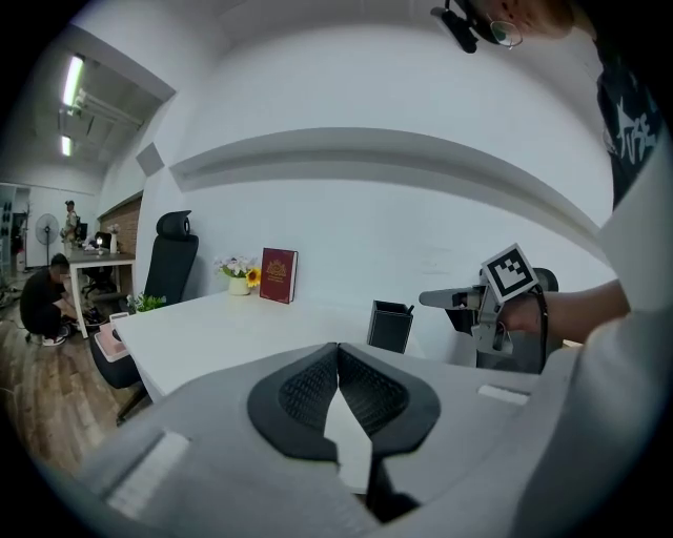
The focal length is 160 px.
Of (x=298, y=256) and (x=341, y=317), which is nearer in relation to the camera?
(x=341, y=317)

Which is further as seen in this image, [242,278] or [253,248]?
[253,248]

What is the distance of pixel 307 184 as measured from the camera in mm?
688

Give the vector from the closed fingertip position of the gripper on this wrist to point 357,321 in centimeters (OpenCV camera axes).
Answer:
(6.5, 14.0, 43.8)

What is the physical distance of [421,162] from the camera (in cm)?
60.2

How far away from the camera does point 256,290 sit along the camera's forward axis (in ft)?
2.295

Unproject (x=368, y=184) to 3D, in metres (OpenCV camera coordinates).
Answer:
(0.141, -0.366, 0.647)

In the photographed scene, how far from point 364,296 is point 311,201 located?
491mm

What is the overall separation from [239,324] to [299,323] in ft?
0.595

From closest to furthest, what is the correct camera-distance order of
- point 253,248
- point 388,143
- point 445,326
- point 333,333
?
point 333,333
point 388,143
point 445,326
point 253,248

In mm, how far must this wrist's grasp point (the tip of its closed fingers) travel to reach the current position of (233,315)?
490

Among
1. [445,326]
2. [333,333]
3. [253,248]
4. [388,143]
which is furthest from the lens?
[253,248]

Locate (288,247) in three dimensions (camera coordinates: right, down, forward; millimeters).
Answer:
(-223, -92, 718)

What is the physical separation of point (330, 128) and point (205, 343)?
0.801 meters

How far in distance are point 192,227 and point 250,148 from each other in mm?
642

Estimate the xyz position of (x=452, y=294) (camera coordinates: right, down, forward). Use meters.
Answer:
(0.192, 0.046, 0.227)

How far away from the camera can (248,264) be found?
2.133ft

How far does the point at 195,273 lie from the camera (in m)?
0.833

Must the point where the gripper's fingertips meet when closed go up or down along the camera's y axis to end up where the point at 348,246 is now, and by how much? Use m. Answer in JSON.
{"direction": "up", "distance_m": 0.143}

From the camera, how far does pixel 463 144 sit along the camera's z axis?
1.390 feet

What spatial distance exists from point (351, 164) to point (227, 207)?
708 millimetres

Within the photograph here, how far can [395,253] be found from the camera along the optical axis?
0.647 m

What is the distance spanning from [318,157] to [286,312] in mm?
714

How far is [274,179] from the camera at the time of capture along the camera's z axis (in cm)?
71.1

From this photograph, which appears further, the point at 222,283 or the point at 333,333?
the point at 222,283

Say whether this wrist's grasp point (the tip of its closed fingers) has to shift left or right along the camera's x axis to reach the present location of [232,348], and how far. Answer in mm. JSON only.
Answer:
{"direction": "left", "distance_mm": 241}

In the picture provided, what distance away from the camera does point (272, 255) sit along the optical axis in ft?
2.107
